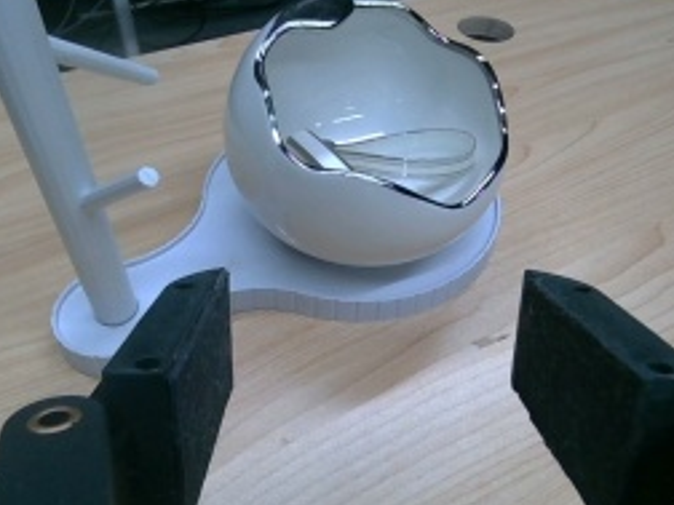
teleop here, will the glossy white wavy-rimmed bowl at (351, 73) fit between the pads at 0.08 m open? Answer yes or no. No
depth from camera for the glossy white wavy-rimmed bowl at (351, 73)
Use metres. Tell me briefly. Depth: 0.303 m.
